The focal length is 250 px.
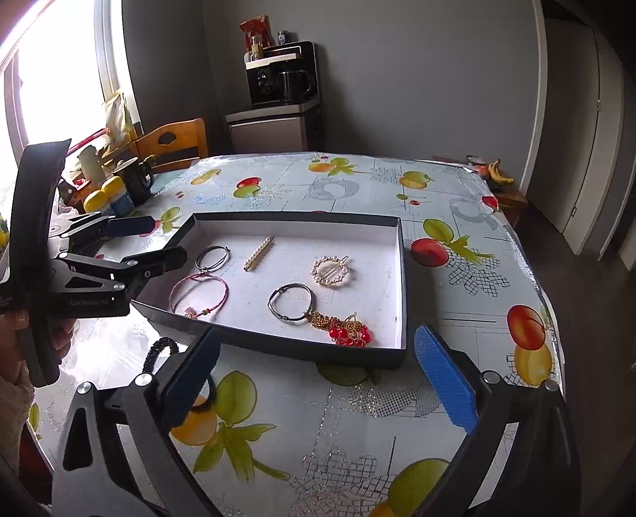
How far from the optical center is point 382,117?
3.753 ft

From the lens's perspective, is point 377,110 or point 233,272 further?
point 377,110

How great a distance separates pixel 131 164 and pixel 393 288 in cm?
63.9

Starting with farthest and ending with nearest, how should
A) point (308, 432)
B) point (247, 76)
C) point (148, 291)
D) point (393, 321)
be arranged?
point (247, 76) > point (148, 291) > point (393, 321) > point (308, 432)

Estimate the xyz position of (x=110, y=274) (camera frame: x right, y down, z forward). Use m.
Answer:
(-0.131, 0.009, 0.116)

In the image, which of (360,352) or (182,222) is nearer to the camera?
(360,352)

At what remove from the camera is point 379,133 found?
121.4 centimetres

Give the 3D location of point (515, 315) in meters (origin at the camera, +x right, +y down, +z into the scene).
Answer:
(0.222, 0.061, 0.199)

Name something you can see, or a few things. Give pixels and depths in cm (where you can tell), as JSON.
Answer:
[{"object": "table", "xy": [358, 430], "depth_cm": 15.4}, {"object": "pink cord bracelet", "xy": [199, 292]}, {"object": "pearl bar clip", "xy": [259, 253], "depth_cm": 30.7}, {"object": "shallow black box", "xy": [402, 278], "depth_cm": 21.6}, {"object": "round pearl clip", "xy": [332, 271], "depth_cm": 27.0}]

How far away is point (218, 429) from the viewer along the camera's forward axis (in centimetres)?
15.8

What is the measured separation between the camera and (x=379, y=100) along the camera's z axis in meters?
1.081

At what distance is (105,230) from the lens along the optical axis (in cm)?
16.8

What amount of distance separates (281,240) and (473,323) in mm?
255

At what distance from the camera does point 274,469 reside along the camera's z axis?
13.4 centimetres

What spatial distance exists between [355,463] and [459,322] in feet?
0.537

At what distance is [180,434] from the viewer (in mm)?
151

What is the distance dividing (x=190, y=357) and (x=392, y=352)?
0.135 meters

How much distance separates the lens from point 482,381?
0.204ft
